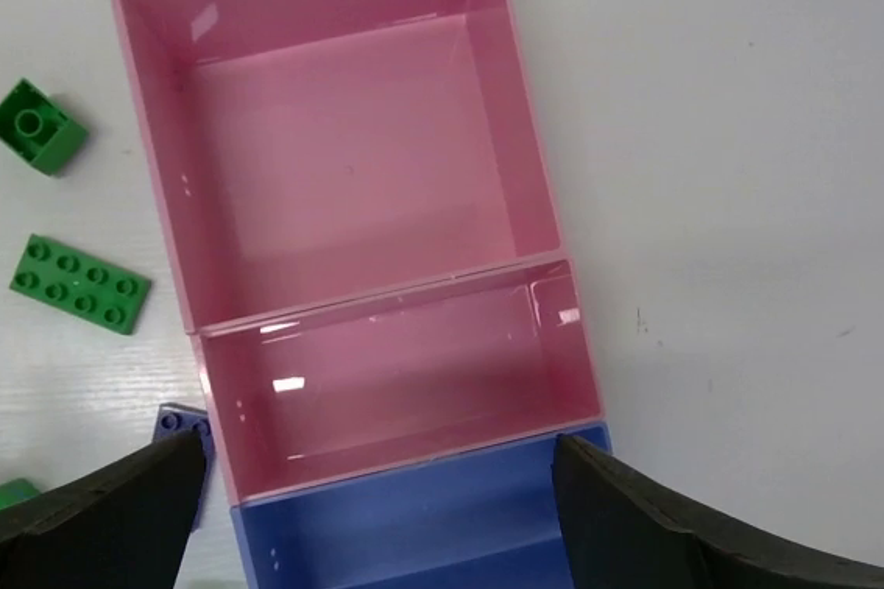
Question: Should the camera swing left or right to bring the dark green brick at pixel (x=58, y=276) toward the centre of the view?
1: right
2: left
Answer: 2

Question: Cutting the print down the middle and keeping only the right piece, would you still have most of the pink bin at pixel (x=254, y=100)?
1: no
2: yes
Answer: 1

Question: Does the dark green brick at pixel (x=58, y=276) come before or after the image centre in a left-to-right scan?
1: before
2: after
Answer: 1

